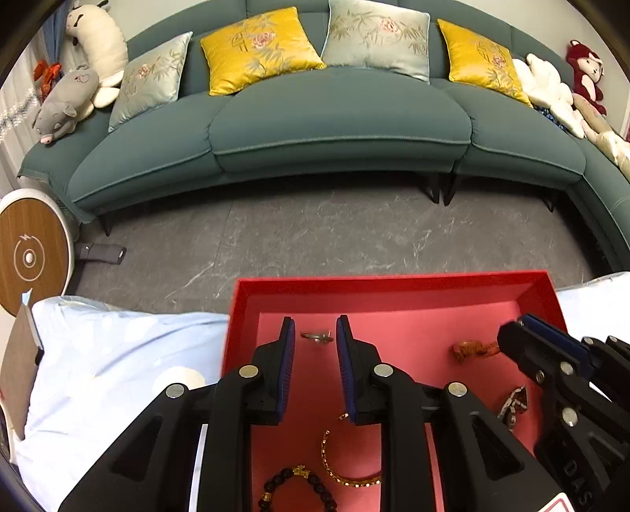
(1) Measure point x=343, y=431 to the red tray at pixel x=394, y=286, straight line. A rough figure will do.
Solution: ~10 centimetres
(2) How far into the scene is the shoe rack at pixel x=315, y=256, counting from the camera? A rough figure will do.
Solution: No shoe rack in view, so I can't say.
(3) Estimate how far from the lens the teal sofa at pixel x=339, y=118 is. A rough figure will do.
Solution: ~49 centimetres
